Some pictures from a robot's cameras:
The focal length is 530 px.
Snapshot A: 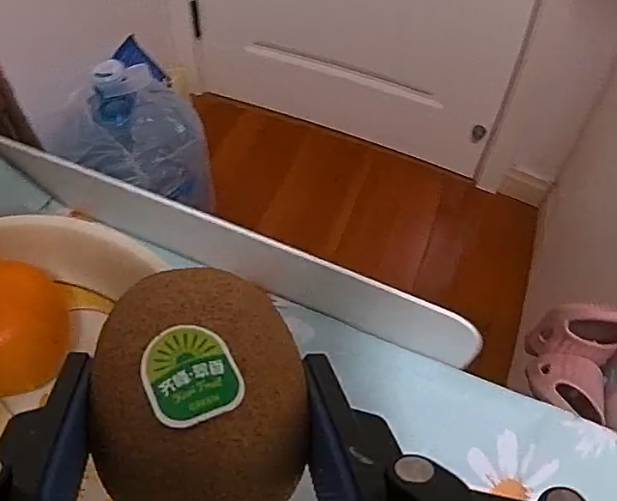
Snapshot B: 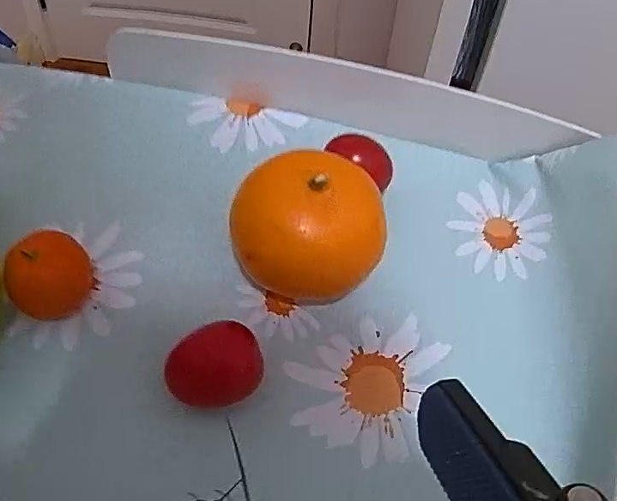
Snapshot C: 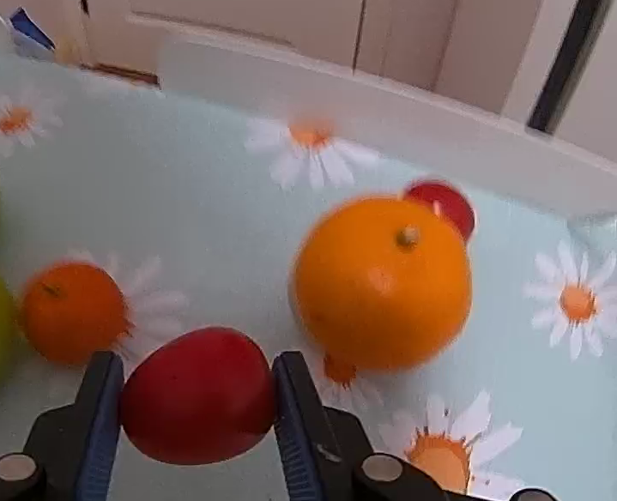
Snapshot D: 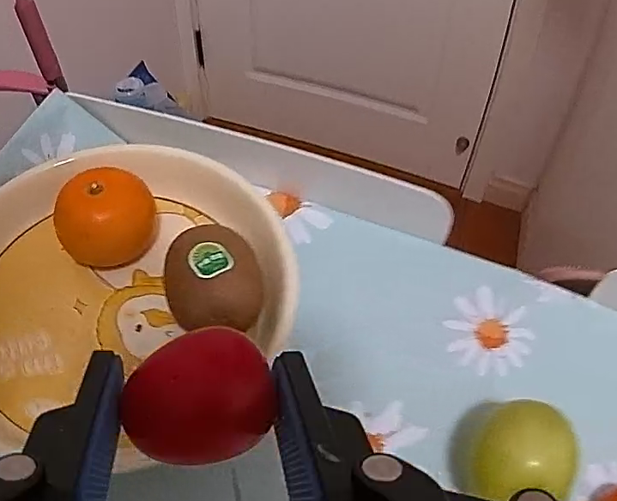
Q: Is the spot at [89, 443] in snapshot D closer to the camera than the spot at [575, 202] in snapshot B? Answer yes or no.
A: Yes.
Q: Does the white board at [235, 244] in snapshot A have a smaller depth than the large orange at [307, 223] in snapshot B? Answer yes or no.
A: No.
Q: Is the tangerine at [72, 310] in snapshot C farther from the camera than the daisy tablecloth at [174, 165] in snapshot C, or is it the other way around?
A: The daisy tablecloth.
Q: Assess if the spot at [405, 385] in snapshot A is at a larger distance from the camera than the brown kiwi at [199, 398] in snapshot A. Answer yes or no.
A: Yes.
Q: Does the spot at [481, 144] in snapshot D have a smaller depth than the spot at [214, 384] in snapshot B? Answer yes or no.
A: No.
